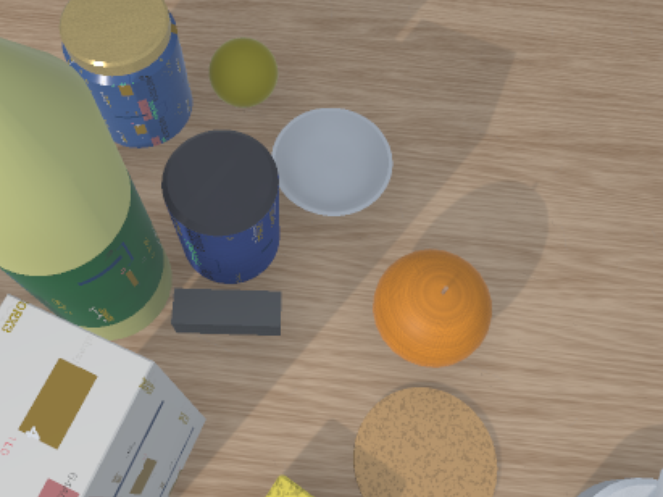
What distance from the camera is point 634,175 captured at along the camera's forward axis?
0.575 m

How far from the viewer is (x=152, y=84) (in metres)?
0.476

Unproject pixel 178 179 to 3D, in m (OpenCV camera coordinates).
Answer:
(-0.096, -0.043, 0.428)

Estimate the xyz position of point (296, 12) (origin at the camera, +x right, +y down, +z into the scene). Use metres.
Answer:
(-0.032, -0.212, 0.609)

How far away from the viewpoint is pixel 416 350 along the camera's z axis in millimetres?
460

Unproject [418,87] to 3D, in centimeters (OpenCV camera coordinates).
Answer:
(7.4, -13.7, 59.0)

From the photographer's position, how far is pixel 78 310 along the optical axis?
1.384ft

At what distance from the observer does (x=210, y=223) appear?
41.9 centimetres

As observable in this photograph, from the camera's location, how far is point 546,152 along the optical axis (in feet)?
1.892

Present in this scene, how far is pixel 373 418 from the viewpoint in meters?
0.492

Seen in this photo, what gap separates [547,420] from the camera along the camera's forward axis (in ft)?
1.654

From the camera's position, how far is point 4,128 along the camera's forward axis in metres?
0.261
